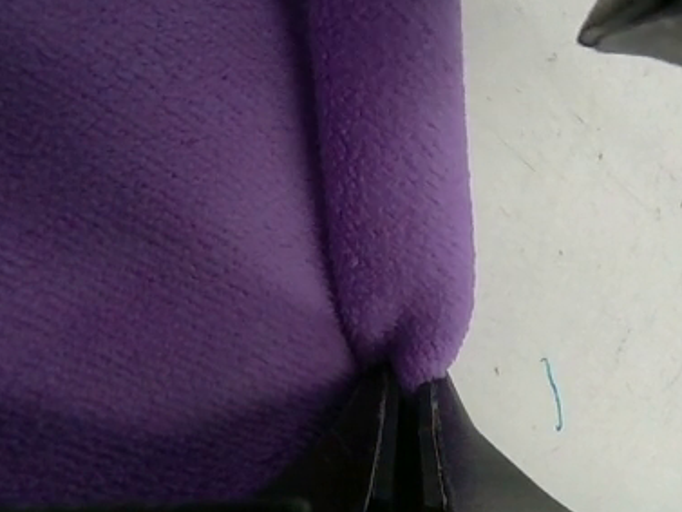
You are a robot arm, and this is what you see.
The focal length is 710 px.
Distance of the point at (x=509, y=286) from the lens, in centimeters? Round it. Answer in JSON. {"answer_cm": 18}
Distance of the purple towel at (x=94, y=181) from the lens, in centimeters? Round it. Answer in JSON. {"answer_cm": 11}
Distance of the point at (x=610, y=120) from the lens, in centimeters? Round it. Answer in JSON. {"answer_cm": 19}
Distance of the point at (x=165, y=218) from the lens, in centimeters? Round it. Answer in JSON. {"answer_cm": 12}
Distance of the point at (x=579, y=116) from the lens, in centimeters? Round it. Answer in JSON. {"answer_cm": 19}
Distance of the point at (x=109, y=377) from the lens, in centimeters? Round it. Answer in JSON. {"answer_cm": 12}
